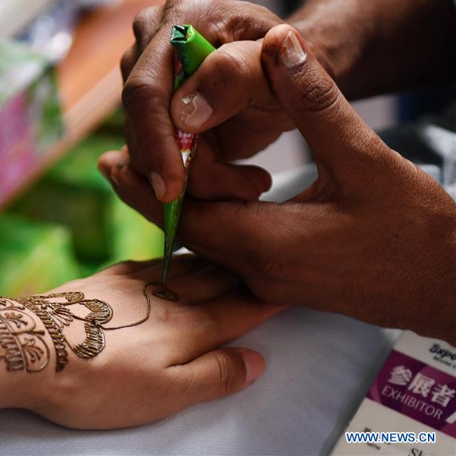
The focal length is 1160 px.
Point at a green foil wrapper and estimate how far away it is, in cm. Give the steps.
Location: (186, 142)
Edge pixels: (163, 280), (192, 26)
Span in pixels = sqrt((192 - 163)**2 + (280 - 26)**2) = 256 px
Real span ~ 12.0 cm
Distance from the camera = focal length * real span / span in pixels = 1160 * 12.0 / 256 = 54.4 cm
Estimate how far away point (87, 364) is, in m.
0.53
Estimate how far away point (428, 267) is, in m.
0.54
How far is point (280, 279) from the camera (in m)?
0.56
